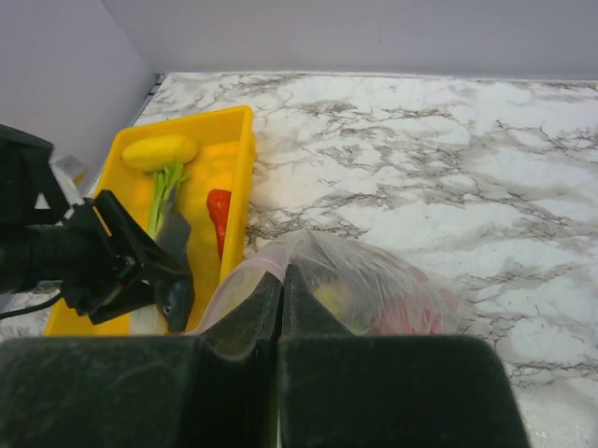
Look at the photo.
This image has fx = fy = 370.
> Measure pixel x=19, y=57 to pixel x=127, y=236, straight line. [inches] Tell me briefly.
Approximately 18.1 inches.
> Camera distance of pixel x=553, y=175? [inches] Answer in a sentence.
The depth is 17.6 inches.
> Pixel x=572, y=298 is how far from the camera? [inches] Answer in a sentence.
It's about 14.8 inches away.
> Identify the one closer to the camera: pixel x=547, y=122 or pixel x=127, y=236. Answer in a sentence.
Pixel x=127, y=236 is nearer.
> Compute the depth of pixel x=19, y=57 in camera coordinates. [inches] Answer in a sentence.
I'd say 22.7 inches.
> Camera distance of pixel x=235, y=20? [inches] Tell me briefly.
Approximately 24.6 inches.
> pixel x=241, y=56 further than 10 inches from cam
Yes.
